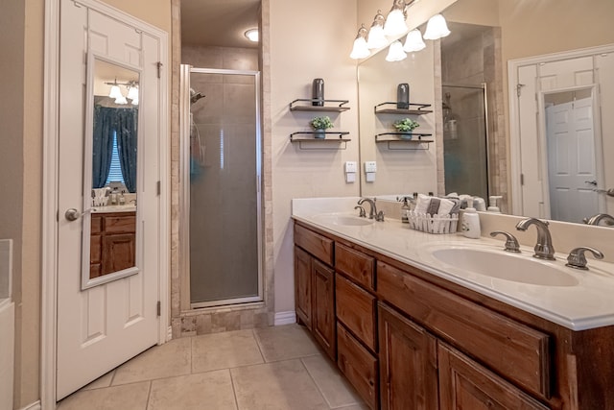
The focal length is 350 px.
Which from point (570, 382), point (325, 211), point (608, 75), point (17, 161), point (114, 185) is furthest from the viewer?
point (325, 211)

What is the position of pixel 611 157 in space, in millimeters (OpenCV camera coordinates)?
(1004, -155, 1153)

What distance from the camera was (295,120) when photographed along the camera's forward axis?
2.76 meters

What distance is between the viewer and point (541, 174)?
140 centimetres

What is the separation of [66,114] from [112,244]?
762mm

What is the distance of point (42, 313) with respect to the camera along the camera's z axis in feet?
5.56

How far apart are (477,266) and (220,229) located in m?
2.03

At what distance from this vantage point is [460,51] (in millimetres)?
1863

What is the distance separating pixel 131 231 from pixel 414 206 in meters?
1.75

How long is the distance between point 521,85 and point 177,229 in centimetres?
220

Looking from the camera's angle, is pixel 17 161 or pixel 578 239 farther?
pixel 17 161

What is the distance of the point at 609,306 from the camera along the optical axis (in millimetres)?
763

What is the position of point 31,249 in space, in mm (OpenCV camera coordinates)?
(-1305, 209, 1655)

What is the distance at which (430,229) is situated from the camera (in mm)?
1801

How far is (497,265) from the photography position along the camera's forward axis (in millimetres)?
1328

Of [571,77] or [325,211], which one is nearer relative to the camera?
[571,77]

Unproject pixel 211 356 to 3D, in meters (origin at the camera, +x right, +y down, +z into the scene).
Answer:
(-0.61, 0.97, 2.24)

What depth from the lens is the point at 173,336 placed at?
2492 mm

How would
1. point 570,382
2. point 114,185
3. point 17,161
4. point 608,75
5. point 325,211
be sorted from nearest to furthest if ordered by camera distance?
point 570,382, point 608,75, point 17,161, point 114,185, point 325,211

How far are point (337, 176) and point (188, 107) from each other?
4.14 feet

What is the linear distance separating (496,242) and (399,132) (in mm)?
1217

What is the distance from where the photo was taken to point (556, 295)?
0.83 meters

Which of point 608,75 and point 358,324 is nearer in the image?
point 608,75
